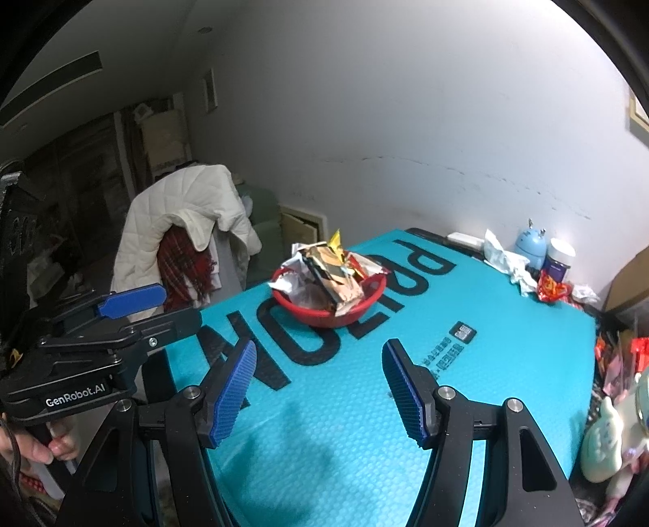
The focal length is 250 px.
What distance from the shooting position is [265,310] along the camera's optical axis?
415mm

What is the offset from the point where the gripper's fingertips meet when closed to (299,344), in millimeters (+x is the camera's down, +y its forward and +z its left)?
(61, 222, 31)

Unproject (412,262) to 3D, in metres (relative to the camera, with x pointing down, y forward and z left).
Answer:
(-0.032, 0.513, -0.200)

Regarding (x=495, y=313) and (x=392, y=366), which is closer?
(x=392, y=366)

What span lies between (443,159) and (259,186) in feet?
3.829

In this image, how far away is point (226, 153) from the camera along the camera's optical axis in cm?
169.4

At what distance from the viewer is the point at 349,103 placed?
693 millimetres

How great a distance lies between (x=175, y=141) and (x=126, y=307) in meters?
3.122

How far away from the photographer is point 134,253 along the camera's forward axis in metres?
0.736

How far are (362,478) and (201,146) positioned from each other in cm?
292.8

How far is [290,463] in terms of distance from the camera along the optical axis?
20.5 centimetres

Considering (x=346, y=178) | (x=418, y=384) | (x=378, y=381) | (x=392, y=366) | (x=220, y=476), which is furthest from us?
(x=346, y=178)

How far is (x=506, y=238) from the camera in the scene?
1.603 ft

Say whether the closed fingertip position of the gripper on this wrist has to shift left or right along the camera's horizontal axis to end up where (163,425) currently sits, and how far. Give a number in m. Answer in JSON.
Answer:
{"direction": "left", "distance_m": 0.054}

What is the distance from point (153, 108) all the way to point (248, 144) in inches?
89.05

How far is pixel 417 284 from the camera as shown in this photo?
44.7 cm

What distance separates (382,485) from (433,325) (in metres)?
0.250

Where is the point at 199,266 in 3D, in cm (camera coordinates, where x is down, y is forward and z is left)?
(-3.6, 77.7, 40.7)

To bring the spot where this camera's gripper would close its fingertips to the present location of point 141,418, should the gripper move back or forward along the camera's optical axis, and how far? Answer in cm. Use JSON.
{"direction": "back", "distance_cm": 6.8}

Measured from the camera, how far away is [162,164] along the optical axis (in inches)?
90.26

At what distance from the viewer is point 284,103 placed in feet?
3.095

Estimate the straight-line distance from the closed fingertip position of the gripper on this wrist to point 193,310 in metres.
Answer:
0.080

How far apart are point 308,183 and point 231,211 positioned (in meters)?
0.459

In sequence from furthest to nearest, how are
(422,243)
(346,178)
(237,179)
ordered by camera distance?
(237,179) > (346,178) > (422,243)

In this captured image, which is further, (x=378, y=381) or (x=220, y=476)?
(x=378, y=381)

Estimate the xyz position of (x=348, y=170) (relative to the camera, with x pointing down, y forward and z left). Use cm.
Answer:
(-38.5, 83.7, -10.3)

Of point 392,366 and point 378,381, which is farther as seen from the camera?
point 378,381
